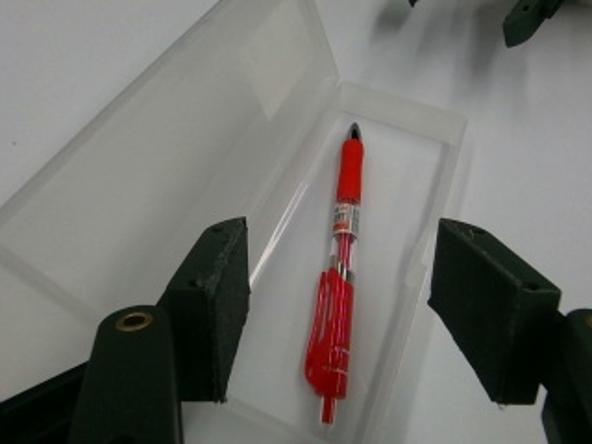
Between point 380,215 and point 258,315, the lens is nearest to point 258,315.
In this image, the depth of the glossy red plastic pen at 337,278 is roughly 6.6 inches.
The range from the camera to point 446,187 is 8.1 inches.
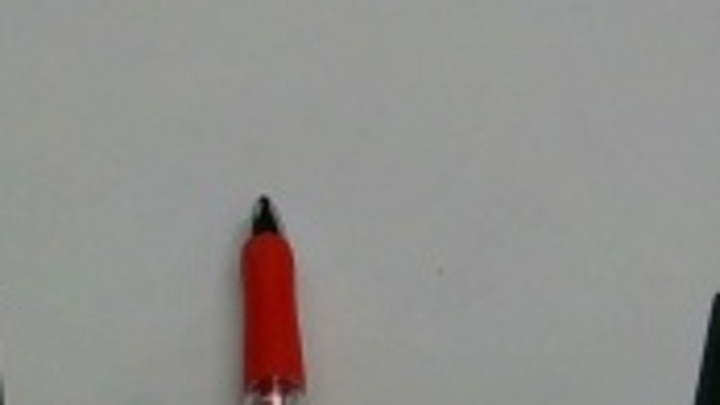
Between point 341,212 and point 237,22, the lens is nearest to point 341,212.
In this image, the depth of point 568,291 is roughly 8.2 inches.
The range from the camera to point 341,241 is 8.3 inches.
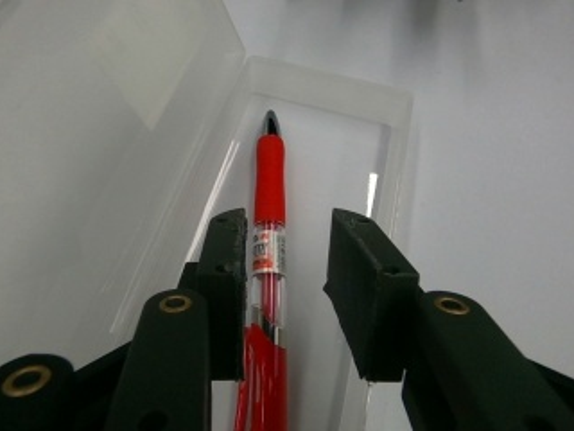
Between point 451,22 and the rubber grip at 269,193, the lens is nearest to the rubber grip at 269,193.
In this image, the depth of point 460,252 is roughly 6.1 inches.
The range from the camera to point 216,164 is 6.5 inches.
